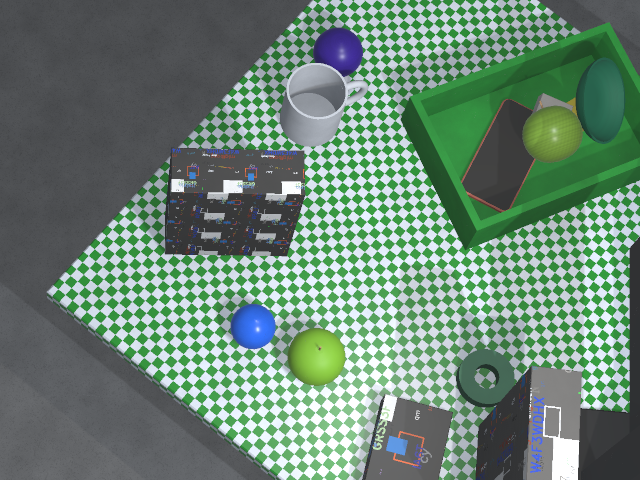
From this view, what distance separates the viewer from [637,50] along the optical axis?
3.086 m

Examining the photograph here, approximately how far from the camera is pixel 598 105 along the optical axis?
7.322 feet

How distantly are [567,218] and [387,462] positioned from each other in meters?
0.428

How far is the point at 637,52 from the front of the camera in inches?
121.44

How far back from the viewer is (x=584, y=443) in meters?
2.127

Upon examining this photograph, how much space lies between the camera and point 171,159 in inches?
77.40

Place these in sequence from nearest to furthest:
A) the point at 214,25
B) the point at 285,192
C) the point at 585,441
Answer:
the point at 285,192
the point at 585,441
the point at 214,25

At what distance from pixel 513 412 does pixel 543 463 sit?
11.3 centimetres

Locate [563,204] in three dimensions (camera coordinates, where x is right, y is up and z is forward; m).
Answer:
(0.319, 0.046, 2.209)

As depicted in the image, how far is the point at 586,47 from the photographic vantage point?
2.285 m

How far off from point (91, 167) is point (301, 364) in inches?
36.80

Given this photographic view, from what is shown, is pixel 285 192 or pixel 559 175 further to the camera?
pixel 559 175

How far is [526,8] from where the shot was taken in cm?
234.0

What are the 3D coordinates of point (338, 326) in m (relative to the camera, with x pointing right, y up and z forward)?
(0.024, -0.110, 2.151)

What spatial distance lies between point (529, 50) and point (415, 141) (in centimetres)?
22.4

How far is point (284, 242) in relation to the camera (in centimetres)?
212.4

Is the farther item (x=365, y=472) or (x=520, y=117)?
(x=520, y=117)

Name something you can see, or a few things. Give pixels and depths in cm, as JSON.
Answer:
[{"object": "box", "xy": [233, 201], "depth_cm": 198.4}, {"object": "phone", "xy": [500, 159], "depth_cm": 224.5}]
